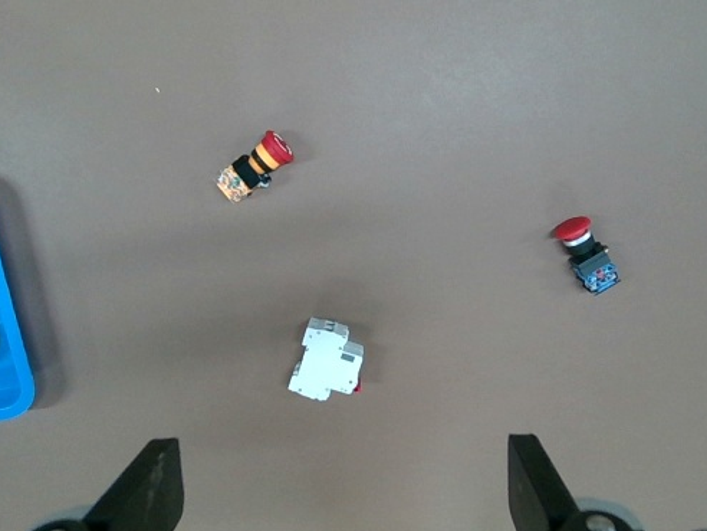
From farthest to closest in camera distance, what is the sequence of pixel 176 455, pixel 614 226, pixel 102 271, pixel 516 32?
pixel 102 271 > pixel 614 226 > pixel 516 32 > pixel 176 455

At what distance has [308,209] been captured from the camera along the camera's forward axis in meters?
0.59

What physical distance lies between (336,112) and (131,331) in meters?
0.33

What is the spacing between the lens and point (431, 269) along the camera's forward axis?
1.959 ft

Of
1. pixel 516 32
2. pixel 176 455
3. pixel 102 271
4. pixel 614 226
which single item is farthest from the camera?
pixel 102 271

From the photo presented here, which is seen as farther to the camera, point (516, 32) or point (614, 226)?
point (614, 226)

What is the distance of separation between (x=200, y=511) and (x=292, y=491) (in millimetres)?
113

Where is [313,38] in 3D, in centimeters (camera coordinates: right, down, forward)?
(-3.9, -22.8, 54.9)

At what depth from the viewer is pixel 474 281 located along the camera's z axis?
59.8 centimetres

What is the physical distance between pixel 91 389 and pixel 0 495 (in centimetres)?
18.0

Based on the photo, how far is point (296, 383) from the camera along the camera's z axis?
1.948ft

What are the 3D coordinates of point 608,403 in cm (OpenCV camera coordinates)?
(29.0, 15.7, 62.1)

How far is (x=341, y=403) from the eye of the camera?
2.088 ft

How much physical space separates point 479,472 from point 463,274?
9.40 inches

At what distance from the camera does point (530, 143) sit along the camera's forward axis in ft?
1.84

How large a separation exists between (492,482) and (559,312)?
0.712ft

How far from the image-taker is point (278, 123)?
0.57 m

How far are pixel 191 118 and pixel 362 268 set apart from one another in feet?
0.77

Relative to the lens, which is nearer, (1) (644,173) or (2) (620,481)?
(1) (644,173)

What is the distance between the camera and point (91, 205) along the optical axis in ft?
1.96

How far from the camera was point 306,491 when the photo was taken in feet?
2.17

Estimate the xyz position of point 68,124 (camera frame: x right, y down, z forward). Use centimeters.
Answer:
(-29.4, -14.6, 58.1)
